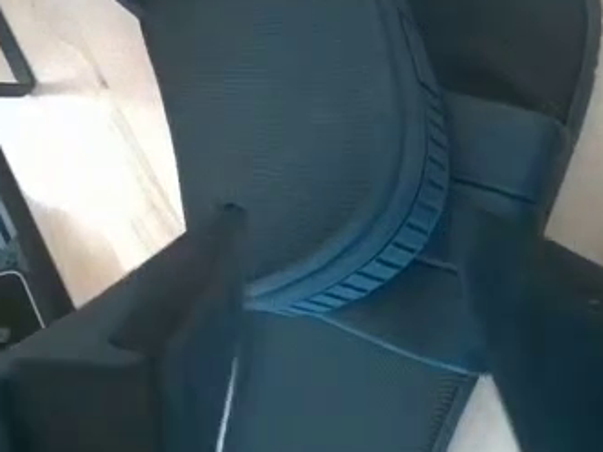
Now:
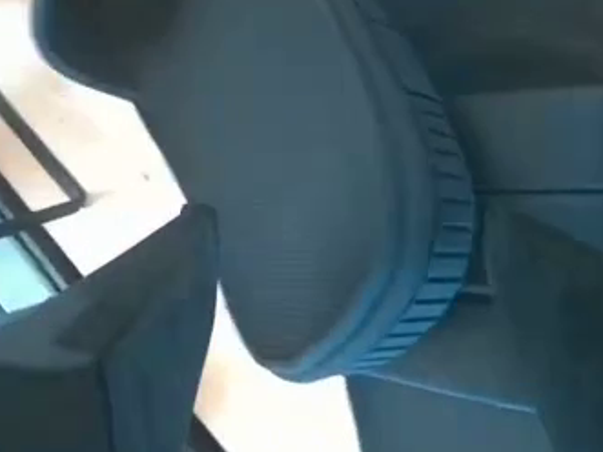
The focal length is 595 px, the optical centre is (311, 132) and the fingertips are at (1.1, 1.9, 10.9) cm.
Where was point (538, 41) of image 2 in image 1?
[502, 65]
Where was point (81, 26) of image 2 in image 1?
out of view
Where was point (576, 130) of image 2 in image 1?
[512, 144]
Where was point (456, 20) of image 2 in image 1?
[441, 28]
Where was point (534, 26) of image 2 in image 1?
[503, 52]
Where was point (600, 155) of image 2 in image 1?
[523, 170]
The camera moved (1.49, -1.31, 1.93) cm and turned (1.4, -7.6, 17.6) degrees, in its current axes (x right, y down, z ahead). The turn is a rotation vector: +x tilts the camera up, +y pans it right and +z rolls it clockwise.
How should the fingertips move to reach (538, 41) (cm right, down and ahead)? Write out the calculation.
Match in image 1: (502, 65)
Lens distortion: small
With the camera's turn undone = (502, 65) rotated by (-1.4, 7.6, -17.6) degrees = (562, 7)
Parallax in y = 7 - 41 = -34 px
Pixels from centre = 7 - 132 = -125 px
Depth = (focal length * move down - pixels from centre * move ahead) / parallax = (595 * (-1.31) - (-125) * 1.93) / (-34) = (-779.45 - (-241.25)) / (-34) = -538.2 / (-34) = 15.8 cm
Right of the camera = (x - centre x) * depth / focal length = (538 - 311) * 15.8 / 595 = 6.0 cm
Down from the camera = (y - centre y) * depth / focal length = (41 - 132) * 15.8 / 595 = -2.4 cm
Offset = (right, down, depth) - fingertips = (6.0, -2.4, 15.8) - (1.1, 1.9, 10.9) = (4.9, -4.3, 4.9) cm
Is that point where the fingertips would close? no
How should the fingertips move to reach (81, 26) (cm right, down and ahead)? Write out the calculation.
Match in image 1: out of view, so can't triangulate
Depth by eye ≈ 22.6 cm
Right of the camera = (x - centre x) * depth / focal length = (81 - 311) * 22.6 / 595 = -8.7 cm
Down from the camera = (y - centre y) * depth / focal length = (26 - 132) * 22.6 / 595 = -4.0 cm
Offset = (right, down, depth) - fingertips = (-8.7, -4.0, 22.6) - (1.1, 1.9, 10.9) = (-9.8, -5.9, 11.7) cm
Is that point where the fingertips would close? no
